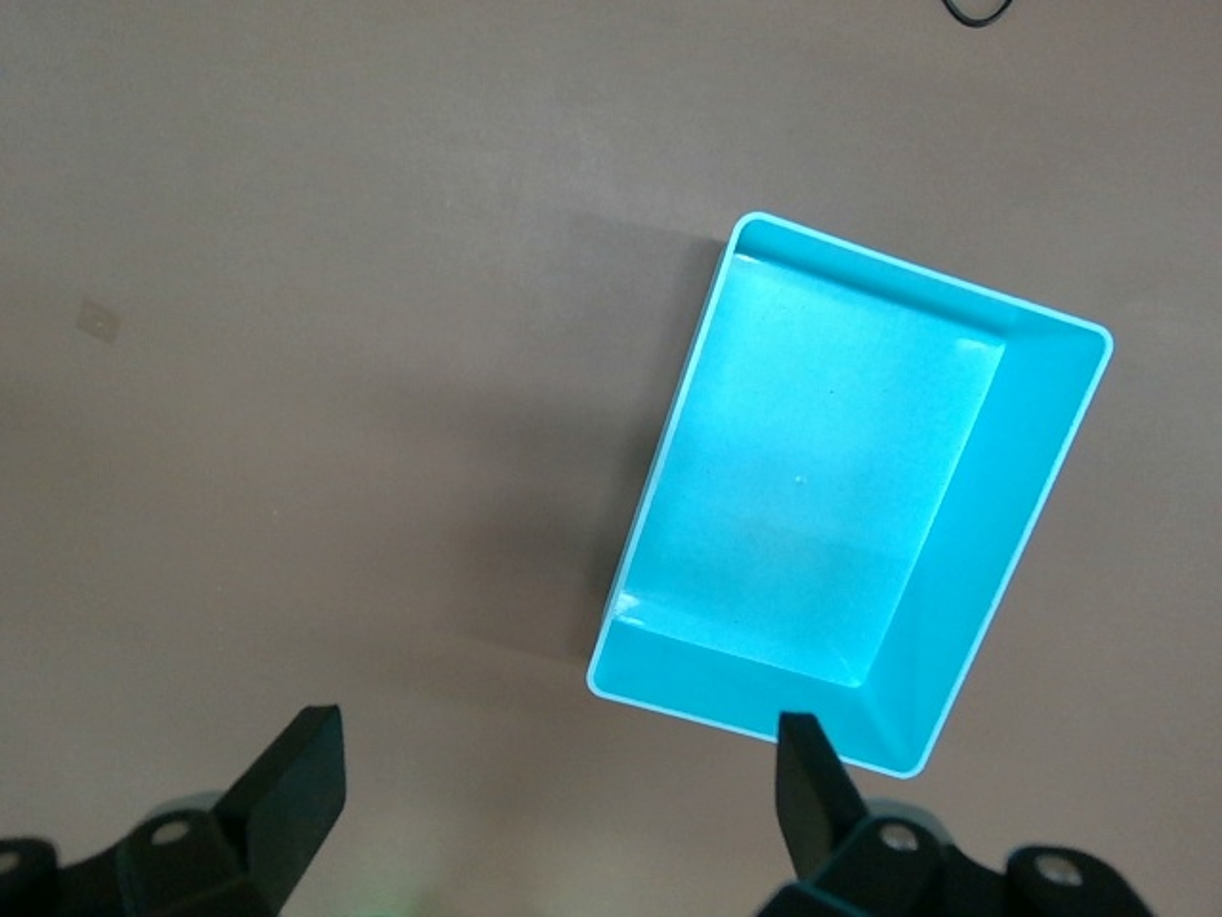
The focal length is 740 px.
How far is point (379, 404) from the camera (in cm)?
54.6
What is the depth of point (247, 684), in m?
0.596
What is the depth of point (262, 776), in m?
0.121
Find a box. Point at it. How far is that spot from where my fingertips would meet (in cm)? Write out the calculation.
Where the fingertips would meet: at (567, 730), depth ≈ 16.4 cm
Box: at (993, 554), depth ≈ 49.4 cm
Forward = object depth - fingertip depth = 49.4 - 16.4 = 33.0 cm
Right of the fingertips ≈ 26.5 cm
Down from the fingertips ≈ 0.3 cm
Distance = √(forward² + right² + down²) = √(33.0² + 26.5² + 0.3²) = 42.3 cm
